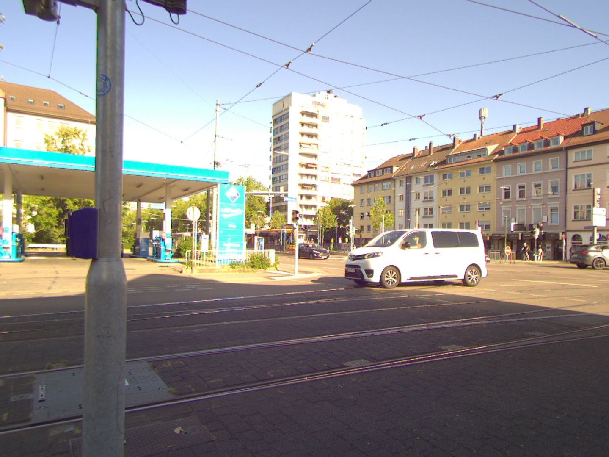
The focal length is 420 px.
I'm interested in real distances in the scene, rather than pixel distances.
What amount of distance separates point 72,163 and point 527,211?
194ft

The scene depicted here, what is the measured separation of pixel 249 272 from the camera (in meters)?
17.8

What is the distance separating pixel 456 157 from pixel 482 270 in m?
61.0

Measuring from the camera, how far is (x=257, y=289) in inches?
444

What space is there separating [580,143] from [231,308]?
60.7 meters

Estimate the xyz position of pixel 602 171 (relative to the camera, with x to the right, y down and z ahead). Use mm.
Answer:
(36432, -6648, 52837)

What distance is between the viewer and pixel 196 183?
2626cm

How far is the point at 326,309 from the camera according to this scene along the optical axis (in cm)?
831

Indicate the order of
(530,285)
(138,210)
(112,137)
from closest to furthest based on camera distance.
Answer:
(112,137) → (530,285) → (138,210)

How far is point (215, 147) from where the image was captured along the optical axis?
32394mm

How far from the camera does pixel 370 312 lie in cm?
788

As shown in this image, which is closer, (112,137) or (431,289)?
(112,137)

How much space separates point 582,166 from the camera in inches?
2154

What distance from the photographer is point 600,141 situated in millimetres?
53088

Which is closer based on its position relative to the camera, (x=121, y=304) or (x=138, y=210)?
(x=121, y=304)

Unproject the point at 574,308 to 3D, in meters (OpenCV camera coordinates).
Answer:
(5.76, 1.65, 9.12)

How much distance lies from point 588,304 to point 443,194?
215 ft

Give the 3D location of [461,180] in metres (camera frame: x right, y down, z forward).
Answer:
(25.72, -7.55, 69.59)

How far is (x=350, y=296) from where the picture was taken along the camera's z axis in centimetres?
1040

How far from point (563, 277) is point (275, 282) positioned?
11643 mm

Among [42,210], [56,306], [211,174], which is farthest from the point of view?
[42,210]

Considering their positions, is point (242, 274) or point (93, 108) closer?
point (93, 108)

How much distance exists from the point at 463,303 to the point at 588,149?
56166mm
